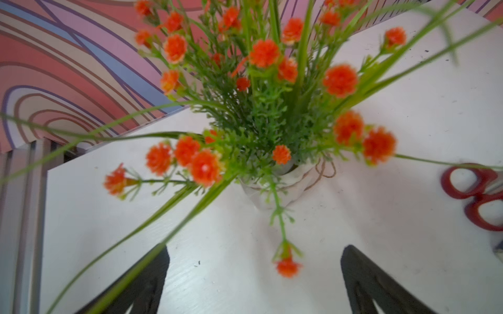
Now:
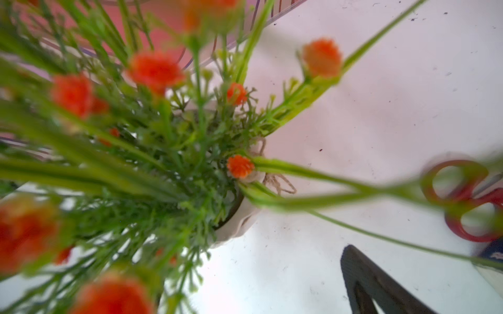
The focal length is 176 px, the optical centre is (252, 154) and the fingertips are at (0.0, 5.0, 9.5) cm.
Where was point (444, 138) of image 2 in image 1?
[456, 147]
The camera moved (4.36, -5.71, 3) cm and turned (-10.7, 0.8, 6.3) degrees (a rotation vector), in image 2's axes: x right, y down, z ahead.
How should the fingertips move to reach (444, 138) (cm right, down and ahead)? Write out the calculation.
Match in image 1: (456, 147)
Lens distortion: small
Without the rotation = (456, 147) rotated by (10.7, -0.8, -6.3) degrees = (454, 91)
Disparity in y = 91 - 138 = -47 px
Pixels from centre = 91 - 154 = -63 px
Depth = (focal length · move down - pixels from centre · move ahead) / disparity = (176 · (-5.71) - (-63) · 3) / (-47) = (-1004.96 - (-189)) / (-47) = -815.96 / (-47) = 17.4 cm
Right of the camera = (x - centre x) · depth / focal length = (444 - 252) · 17.4 / 176 = 19.0 cm
Down from the camera = (y - centre y) · depth / focal length = (138 - 154) · 17.4 / 176 = -1.6 cm
From the fingertips = (right, down, depth) - fingertips = (19.0, -1.6, 17.4) - (0.0, 5.0, 9.5) = (19.0, -6.6, 7.9) cm
Between the fingers? no
